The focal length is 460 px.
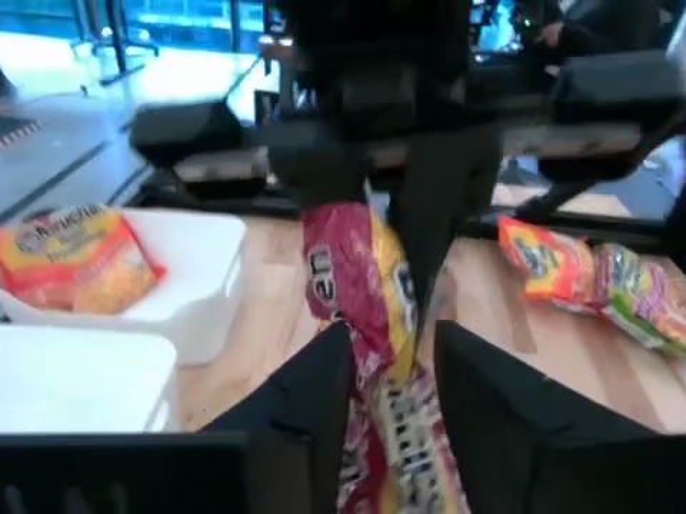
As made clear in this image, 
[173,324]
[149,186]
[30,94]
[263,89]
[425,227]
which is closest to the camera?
[425,227]

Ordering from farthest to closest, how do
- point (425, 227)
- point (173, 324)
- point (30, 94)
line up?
1. point (30, 94)
2. point (173, 324)
3. point (425, 227)

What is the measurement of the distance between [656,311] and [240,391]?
16.47 inches

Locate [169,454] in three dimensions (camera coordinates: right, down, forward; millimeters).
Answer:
(-13, 15, 35)

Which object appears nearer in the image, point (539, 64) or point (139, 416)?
point (139, 416)

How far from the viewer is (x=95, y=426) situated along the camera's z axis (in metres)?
0.35

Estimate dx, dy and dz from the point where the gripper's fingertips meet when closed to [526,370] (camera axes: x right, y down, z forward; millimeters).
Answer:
(20, -1, -31)

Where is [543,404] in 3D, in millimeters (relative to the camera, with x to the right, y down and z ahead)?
(29, 21, 65)

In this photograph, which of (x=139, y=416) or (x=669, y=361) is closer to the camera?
(x=139, y=416)

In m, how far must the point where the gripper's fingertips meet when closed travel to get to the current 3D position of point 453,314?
0.41

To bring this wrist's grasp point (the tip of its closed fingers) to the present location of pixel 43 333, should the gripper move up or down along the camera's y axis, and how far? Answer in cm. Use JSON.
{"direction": "down", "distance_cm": 3.5}

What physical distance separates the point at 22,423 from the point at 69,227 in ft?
0.55

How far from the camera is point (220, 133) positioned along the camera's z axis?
0.541ft

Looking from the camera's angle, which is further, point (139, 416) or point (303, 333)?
point (303, 333)

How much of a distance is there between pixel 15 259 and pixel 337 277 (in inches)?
15.13

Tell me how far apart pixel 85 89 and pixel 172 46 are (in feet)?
2.70

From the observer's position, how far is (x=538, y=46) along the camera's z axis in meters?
1.86

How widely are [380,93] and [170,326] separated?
29.7 centimetres

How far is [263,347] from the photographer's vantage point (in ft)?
1.44

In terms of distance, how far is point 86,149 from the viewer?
2.71m

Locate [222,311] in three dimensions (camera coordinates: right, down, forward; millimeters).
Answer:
(-107, 49, 410)

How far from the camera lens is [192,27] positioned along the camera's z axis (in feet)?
12.65

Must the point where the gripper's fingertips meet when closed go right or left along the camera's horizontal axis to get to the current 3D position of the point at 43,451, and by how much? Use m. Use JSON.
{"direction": "left", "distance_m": 0.034}

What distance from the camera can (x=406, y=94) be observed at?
15.4cm

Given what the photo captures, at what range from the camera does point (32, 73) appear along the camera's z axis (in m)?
3.54

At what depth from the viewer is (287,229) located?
62.1 centimetres

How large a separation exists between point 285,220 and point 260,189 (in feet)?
1.42
